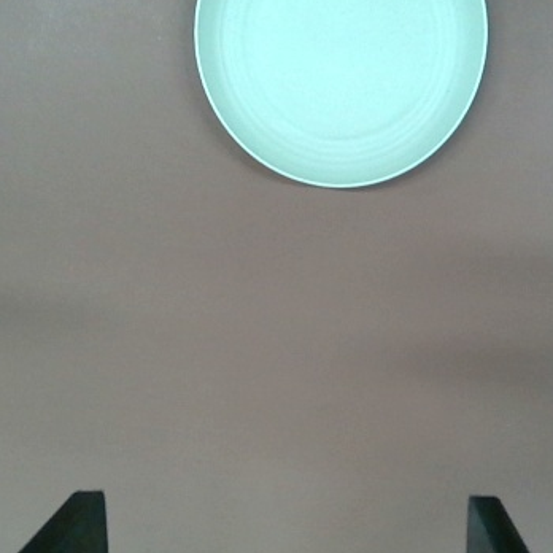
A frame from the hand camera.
finger alignment to the green plate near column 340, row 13 = Right by 0.8 inches, up by 9.3 inches
the green plate approach depth from the fingertips = 13.8 inches
